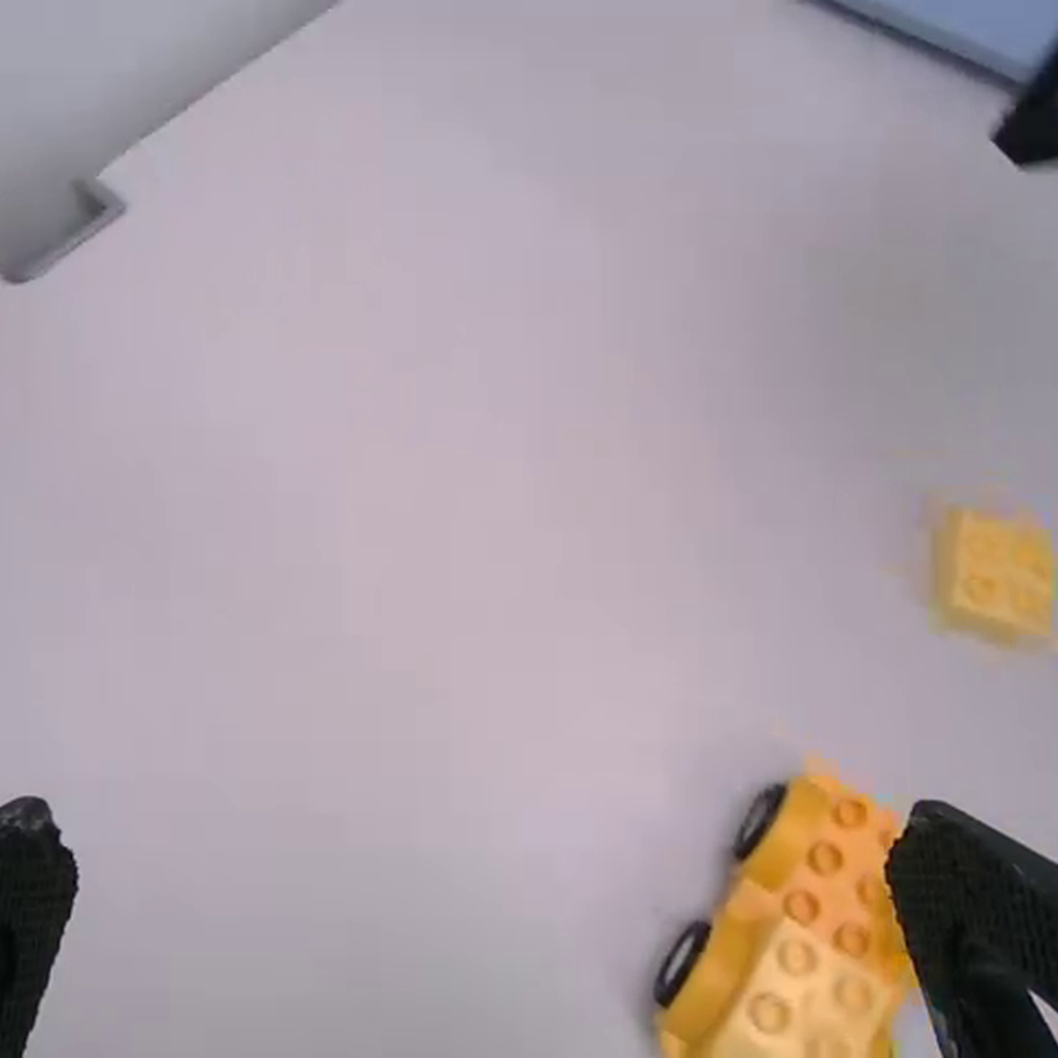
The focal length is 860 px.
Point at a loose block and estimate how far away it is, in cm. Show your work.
Location: (1001, 574)
Opposite edges: (994, 514), (994, 642)
Span in the image = 642 - 514 = 128 px
Actual span ~ 4.5 cm
Depth = focal length * actual span / span in the image = 860 * 4.5 / 128 = 30.2 cm
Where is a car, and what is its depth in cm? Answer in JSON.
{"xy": [805, 904], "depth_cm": 24.7}
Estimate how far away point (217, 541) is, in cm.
32.5
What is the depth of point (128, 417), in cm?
35.0
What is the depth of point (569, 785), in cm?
28.2
